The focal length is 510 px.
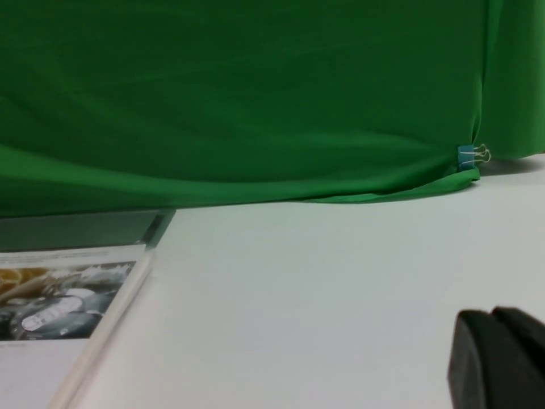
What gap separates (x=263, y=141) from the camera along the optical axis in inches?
24.36

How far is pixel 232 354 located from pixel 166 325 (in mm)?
73

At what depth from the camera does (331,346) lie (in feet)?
1.263

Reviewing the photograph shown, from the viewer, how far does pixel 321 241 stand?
535 mm

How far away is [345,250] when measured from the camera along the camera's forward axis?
1.683 ft

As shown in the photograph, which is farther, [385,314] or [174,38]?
[174,38]

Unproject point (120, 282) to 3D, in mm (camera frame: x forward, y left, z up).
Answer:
(454, 131, -68)

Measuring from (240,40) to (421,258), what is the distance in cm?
29.9

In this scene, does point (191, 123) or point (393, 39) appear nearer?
point (393, 39)

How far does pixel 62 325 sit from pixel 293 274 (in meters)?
0.198

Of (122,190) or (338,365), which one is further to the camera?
(122,190)

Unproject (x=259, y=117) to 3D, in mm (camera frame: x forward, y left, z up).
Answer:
(608, 15, 102)

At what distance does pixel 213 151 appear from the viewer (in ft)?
2.069

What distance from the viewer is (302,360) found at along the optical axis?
0.375 meters

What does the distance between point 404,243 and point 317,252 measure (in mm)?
88

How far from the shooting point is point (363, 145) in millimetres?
611

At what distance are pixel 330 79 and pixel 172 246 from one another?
25.4cm

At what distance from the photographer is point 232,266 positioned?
50.8 centimetres

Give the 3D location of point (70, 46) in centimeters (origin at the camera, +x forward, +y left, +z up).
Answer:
(57.7, 21.8, 17.0)

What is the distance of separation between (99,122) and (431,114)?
15.26 inches

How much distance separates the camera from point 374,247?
1.679 ft

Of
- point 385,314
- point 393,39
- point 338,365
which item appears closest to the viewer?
point 338,365

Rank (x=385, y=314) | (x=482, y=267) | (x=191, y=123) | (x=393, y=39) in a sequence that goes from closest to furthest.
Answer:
(x=385, y=314)
(x=482, y=267)
(x=393, y=39)
(x=191, y=123)
